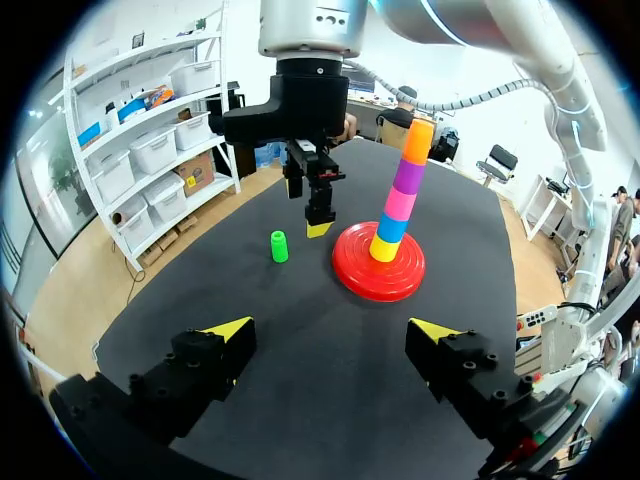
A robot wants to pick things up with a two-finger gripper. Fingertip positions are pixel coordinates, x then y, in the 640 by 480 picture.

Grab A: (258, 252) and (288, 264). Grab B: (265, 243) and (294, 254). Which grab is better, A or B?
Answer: B

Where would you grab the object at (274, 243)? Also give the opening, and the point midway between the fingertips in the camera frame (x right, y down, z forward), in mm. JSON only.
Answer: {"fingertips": [[266, 251], [292, 247]], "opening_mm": 45, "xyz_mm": [-87, 8, 356]}

